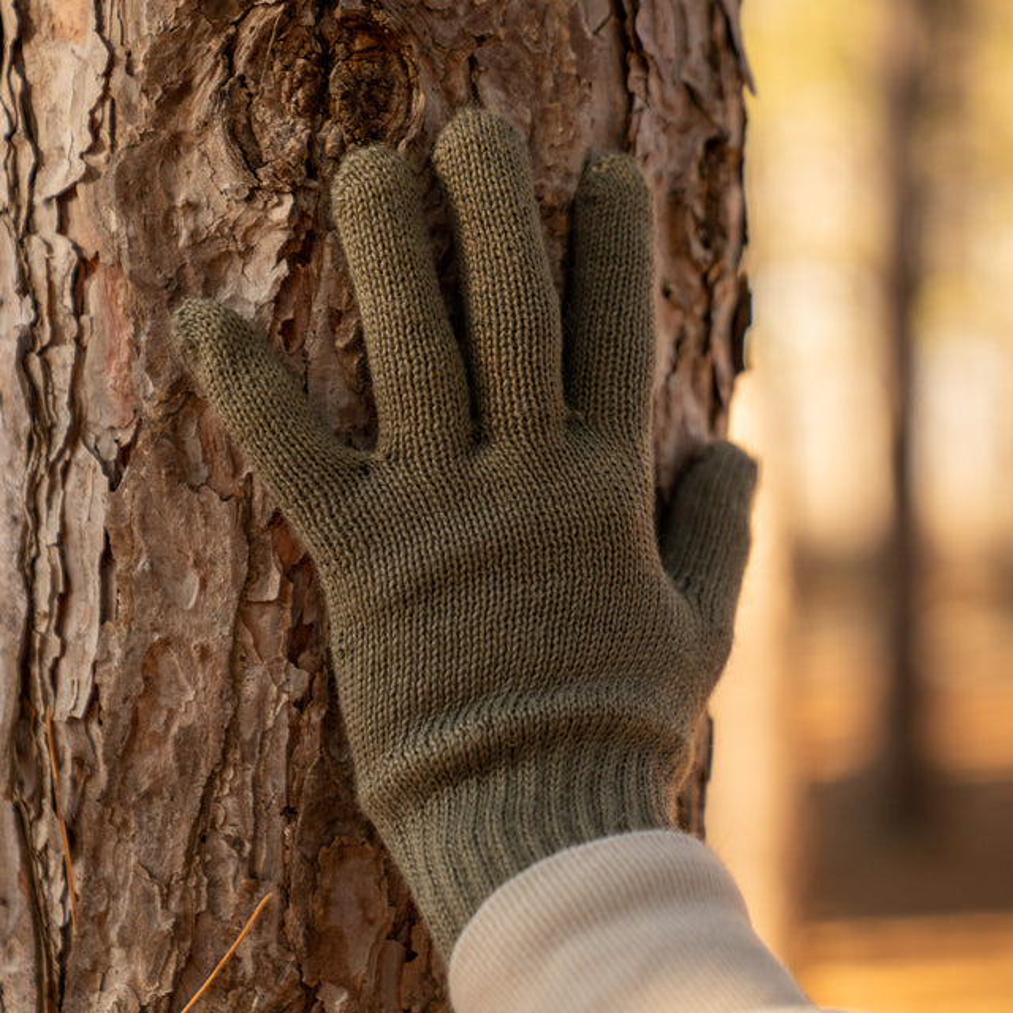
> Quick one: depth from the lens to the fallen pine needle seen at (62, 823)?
About 47.0 centimeters
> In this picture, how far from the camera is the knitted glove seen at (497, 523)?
About 45.8 centimeters
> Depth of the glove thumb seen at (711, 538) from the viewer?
About 52.7 centimeters
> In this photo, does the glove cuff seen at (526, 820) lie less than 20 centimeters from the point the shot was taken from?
No
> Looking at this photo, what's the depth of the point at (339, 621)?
About 45.6 centimeters
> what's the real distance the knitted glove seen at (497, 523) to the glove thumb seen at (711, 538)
About 9.8 centimeters
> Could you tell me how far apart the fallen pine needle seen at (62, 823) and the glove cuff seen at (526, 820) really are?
About 13.7 centimeters
